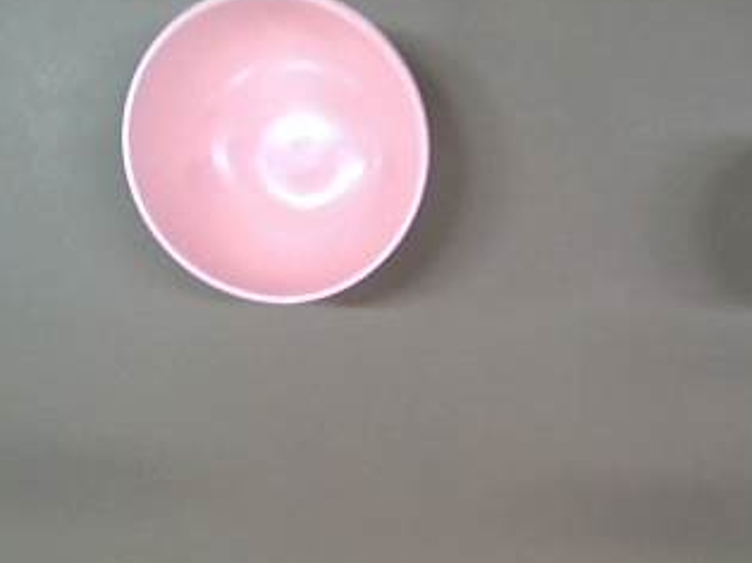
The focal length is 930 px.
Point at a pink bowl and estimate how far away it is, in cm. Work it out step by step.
Location: (273, 120)
Edges: (122, 144), (426, 144)
Size in the image = 426 − 122 = 304 px
Physical size ≈ 13.5 cm
Depth = focal length × physical size ÷ size in the image = 930 × 13.5 ÷ 304 = 41.3 cm
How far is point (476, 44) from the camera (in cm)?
44.6
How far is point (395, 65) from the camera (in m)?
0.40
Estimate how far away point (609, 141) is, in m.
0.46
